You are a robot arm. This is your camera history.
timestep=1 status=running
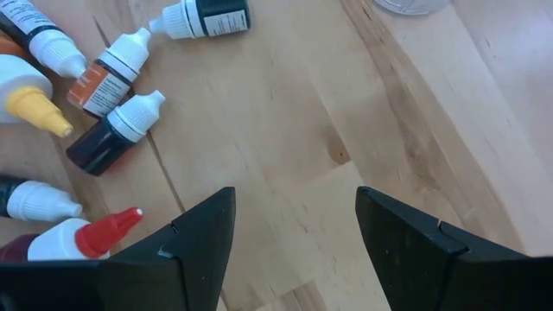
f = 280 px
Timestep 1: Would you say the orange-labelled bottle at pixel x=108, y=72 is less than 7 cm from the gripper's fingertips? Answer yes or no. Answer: No.
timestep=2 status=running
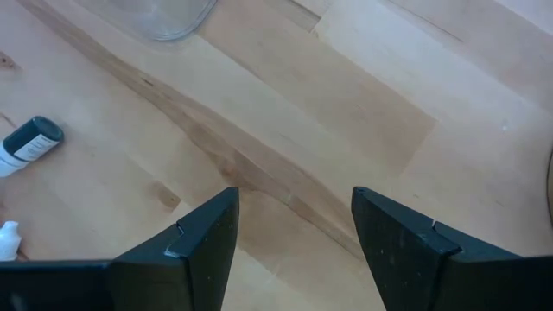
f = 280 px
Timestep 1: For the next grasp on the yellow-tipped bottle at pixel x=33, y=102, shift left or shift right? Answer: left
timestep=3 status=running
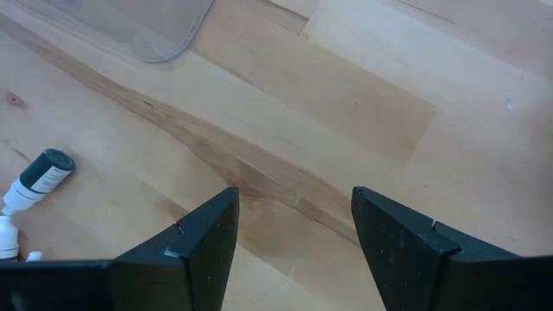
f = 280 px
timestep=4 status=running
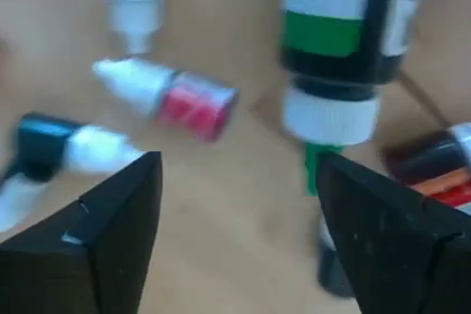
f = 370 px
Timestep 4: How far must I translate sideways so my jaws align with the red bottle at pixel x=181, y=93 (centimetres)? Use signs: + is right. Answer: -2.1
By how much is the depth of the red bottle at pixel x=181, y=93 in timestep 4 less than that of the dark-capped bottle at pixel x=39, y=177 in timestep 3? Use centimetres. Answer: 4.9
